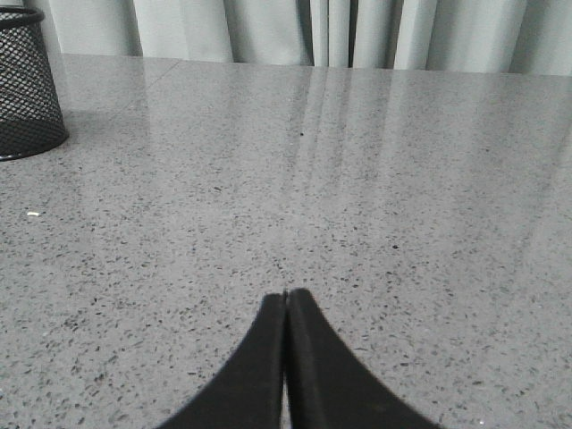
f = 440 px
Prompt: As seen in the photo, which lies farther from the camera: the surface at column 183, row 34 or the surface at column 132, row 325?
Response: surface at column 183, row 34

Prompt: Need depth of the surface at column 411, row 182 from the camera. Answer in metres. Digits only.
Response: 0.317

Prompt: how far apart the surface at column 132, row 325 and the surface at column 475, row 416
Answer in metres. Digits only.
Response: 0.143

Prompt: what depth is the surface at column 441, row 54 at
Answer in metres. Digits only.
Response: 0.636

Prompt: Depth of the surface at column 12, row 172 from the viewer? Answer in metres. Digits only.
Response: 0.315

